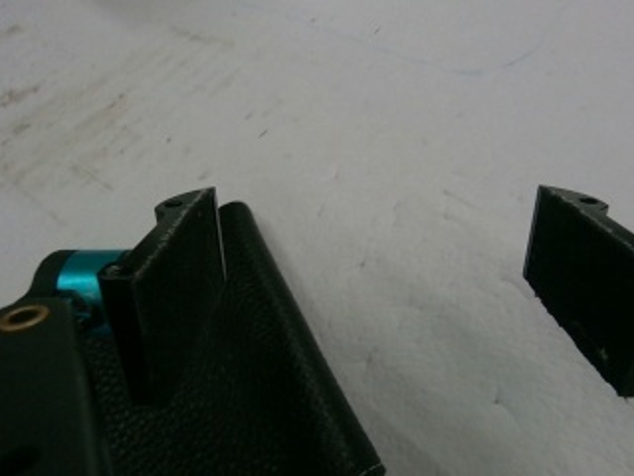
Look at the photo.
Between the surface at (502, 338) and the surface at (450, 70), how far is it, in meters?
Approximately 0.128 m.
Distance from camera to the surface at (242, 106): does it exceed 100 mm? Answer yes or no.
Yes.
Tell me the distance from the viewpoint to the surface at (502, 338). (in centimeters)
12.7 cm or so.
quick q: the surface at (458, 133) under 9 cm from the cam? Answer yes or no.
No.
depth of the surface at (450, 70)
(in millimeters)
Close to 196 mm.
